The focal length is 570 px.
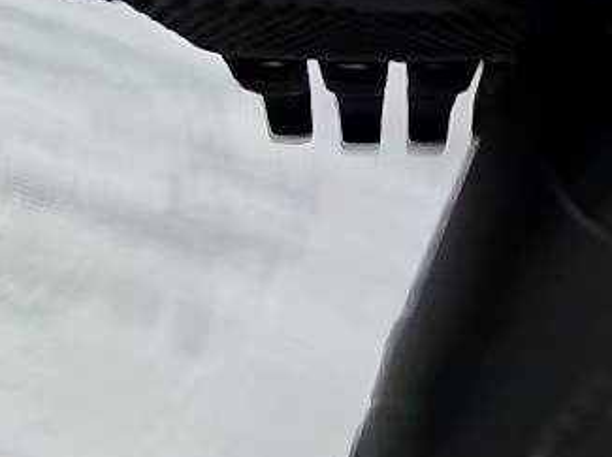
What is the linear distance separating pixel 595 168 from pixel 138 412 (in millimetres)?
633

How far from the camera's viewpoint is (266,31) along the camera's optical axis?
72 mm

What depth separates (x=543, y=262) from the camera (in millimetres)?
54

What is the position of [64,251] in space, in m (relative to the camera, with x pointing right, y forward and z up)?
(-0.267, 0.704, -0.026)

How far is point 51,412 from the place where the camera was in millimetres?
620

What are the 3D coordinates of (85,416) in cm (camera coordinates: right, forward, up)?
(-21.3, 61.9, -18.7)

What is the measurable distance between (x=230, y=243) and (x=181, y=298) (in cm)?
8.5

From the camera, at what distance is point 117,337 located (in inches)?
25.84

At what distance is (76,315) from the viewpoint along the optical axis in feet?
2.192

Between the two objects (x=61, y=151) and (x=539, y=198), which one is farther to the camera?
(x=61, y=151)

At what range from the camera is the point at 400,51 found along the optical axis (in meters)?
0.077

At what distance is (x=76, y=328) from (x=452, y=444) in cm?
64.6

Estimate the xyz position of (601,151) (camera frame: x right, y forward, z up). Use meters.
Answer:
(0.025, 0.045, 0.006)

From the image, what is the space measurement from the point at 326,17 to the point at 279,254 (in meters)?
0.652

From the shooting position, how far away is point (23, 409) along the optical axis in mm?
622

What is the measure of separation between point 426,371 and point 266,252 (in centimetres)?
64.4

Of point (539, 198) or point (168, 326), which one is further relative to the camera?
point (168, 326)

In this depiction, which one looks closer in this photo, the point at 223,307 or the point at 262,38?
the point at 262,38

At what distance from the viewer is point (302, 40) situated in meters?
0.077

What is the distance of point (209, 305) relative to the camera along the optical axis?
67.7 centimetres

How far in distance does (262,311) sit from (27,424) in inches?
9.62

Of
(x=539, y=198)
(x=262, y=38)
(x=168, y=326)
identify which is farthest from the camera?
(x=168, y=326)

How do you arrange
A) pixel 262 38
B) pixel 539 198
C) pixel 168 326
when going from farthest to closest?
pixel 168 326 > pixel 262 38 > pixel 539 198
